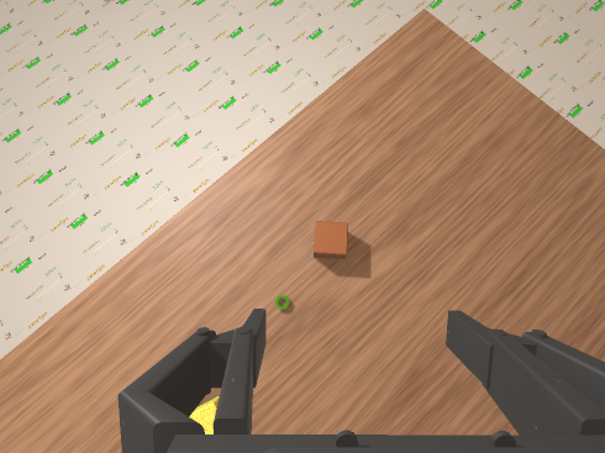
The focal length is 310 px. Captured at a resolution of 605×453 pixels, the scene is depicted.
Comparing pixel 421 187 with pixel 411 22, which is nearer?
pixel 421 187

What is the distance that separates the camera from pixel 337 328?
37.3cm

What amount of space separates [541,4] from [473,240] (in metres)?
1.751

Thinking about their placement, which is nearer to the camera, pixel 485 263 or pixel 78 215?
pixel 485 263

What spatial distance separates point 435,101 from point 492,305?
287 mm

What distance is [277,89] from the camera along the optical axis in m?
1.383

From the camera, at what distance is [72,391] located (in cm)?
36.4

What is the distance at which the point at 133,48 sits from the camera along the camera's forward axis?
1.455 metres

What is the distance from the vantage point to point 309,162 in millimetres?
427

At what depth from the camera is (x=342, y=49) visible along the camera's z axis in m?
1.425

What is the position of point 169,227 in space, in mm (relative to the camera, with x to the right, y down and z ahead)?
(-176, 2, 409)

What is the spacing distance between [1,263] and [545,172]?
68.27 inches

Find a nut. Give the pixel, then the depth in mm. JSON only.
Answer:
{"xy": [278, 299], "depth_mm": 375}

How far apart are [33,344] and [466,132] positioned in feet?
2.050

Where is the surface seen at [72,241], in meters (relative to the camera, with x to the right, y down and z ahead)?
(-0.922, 0.060, 1.240)

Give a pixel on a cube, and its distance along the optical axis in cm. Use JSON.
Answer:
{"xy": [331, 240], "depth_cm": 36.0}

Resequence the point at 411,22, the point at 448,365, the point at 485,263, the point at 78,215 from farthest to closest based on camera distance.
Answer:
the point at 78,215 > the point at 411,22 > the point at 485,263 > the point at 448,365

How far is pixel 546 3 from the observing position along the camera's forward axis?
57.43 inches

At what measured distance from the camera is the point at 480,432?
0.343 meters
